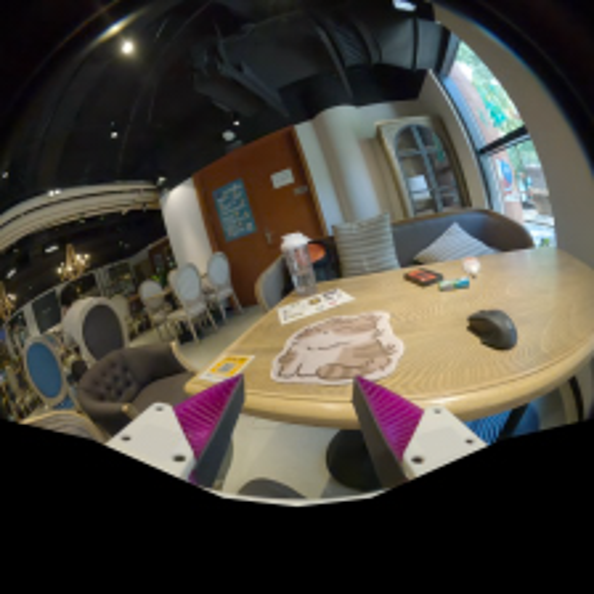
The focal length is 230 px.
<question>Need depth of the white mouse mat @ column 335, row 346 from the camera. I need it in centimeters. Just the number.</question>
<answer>43.1</answer>
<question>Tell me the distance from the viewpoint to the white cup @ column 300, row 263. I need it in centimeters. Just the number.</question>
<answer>77.6</answer>
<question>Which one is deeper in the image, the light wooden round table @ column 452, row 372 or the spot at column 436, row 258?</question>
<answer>spot at column 436, row 258</answer>
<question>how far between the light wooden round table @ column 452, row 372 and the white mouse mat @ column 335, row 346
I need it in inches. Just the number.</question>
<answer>8.9</answer>
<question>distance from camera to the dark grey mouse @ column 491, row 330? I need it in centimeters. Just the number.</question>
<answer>26.1</answer>
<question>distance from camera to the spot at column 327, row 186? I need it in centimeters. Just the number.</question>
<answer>278.4</answer>
